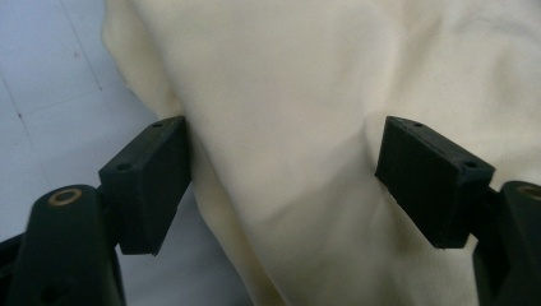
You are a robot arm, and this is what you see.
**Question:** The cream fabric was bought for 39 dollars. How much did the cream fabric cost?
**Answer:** The cream fabric cost 39 dollars.

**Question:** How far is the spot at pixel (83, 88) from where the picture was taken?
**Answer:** 11.0 centimeters.

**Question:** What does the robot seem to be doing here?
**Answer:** It seems to be handling or getting ready to grasp a piece of soft fabric.

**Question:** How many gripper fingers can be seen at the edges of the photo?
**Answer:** There are two gripper fingers, one on the left and one on the right.

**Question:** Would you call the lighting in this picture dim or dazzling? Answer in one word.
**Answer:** Dim

